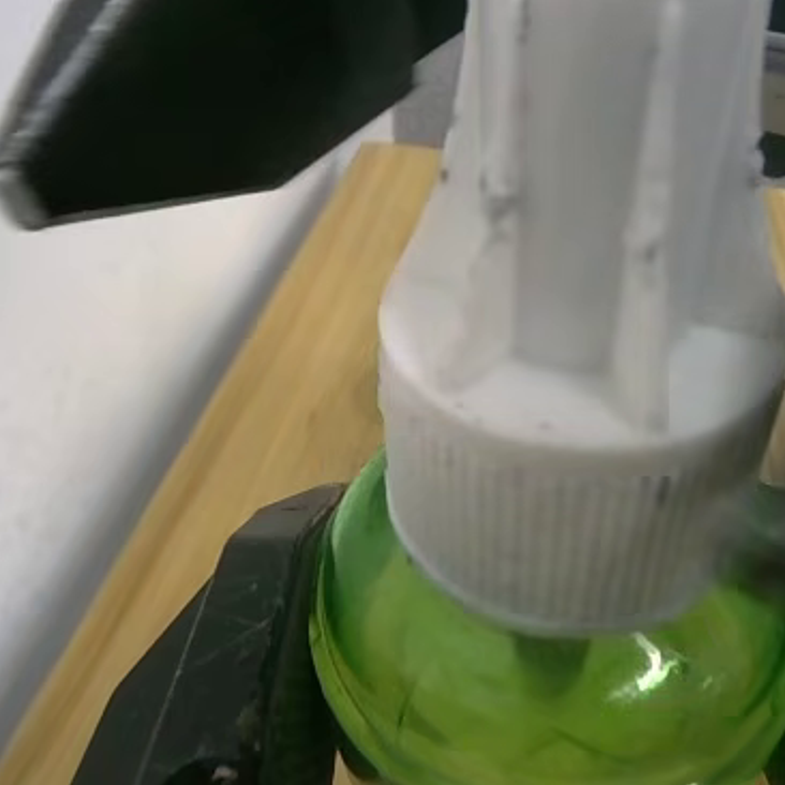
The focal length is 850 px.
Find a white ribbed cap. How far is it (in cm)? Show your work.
Pixel: (584, 322)
Opposite edges: (393, 279), (775, 279)
Size in the image = 775 - 393 = 382 px
Actual size ≈ 2.5 cm
Depth = focal length * actual size / size in the image = 850 * 2.5 / 382 = 5.6 cm
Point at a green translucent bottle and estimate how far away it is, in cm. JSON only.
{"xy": [545, 773], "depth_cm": 6.2}
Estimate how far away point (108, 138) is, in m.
0.061
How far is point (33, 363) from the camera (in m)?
0.273
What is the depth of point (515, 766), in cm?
6.2
